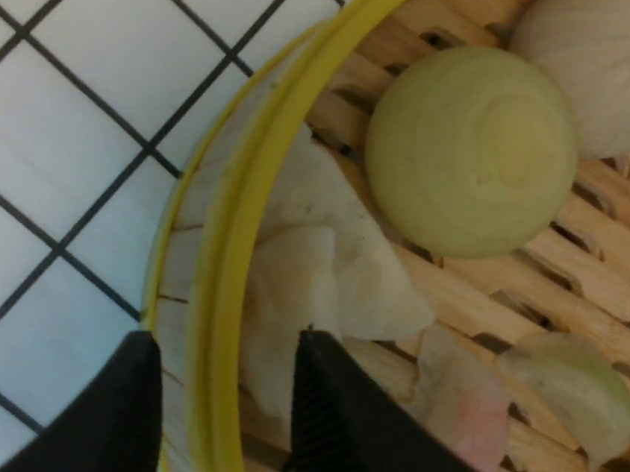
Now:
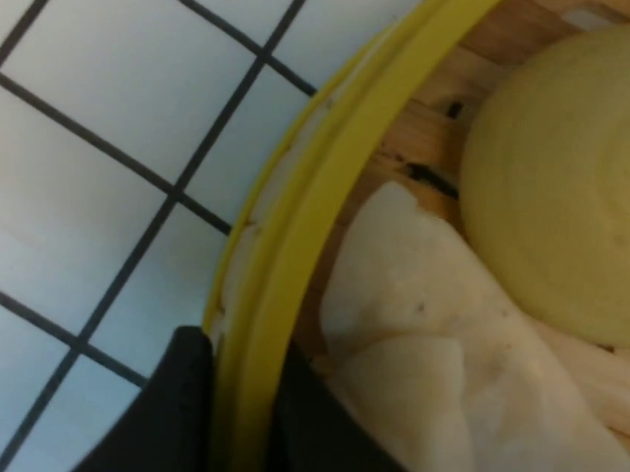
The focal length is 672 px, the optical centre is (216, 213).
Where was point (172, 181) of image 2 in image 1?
[147, 139]
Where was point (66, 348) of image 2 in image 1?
[48, 250]
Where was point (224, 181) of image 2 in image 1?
[188, 144]
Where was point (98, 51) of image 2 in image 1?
[106, 30]
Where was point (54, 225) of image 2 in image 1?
[53, 154]
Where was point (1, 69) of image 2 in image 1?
[31, 31]
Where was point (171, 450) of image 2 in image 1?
on the gripper
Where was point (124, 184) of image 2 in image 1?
[111, 133]
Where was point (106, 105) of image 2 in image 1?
[106, 71]
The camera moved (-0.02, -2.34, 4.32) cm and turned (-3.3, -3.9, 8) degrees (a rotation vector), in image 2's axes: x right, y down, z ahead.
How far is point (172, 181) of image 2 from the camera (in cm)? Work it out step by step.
Same point in image 1: (147, 139)
Lens distortion: small
Without the rotation = (147, 139) rotated by (3.3, 3.9, -8) degrees = (180, 107)
Parallax in y = 107 - 181 = -74 px
Pixels from centre = 107 - 213 = -106 px
Depth = (focal length * move down - pixels from centre * move ahead) / parallax = (672 * (-2.34) - (-106) * 4.32) / (-74) = (-1572.48 - (-457.92)) / (-74) = -1114.56 / (-74) = 15.1 cm
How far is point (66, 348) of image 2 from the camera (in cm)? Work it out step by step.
Same point in image 1: (48, 250)
Lens distortion: small
Without the rotation = (48, 250) rotated by (3.3, 3.9, -8) degrees = (100, 231)
Parallax in y = 231 - 348 = -117 px
Pixels from centre = 231 - 213 = 18 px
Depth = (focal length * move down - pixels from centre * move ahead) / parallax = (672 * (-2.34) - 18 * 4.32) / (-117) = (-1572.48 - 77.76) / (-117) = -1650.24 / (-117) = 14.1 cm
